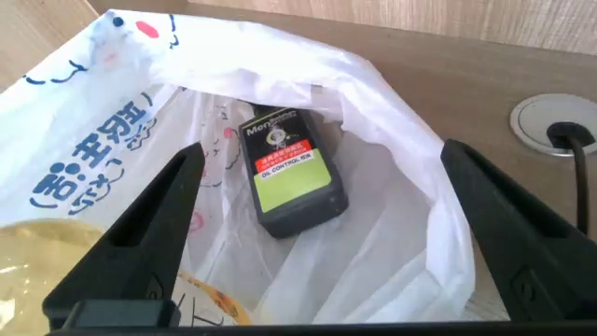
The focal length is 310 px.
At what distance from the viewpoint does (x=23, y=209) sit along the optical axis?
0.642 ft

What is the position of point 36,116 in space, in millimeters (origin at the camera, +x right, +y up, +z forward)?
(-146, 28, 170)

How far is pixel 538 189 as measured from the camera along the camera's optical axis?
192 millimetres

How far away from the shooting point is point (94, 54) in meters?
0.17

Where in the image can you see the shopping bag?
[392,103]

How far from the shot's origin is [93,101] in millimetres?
190

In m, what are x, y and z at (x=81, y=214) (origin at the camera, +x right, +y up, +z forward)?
(-0.163, -0.037, 0.228)

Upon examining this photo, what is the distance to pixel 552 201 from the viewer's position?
0.18 metres

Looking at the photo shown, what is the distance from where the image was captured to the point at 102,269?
6.8 cm

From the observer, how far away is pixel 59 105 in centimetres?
17.5

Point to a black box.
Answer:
(291, 175)

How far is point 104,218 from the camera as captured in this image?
242 millimetres
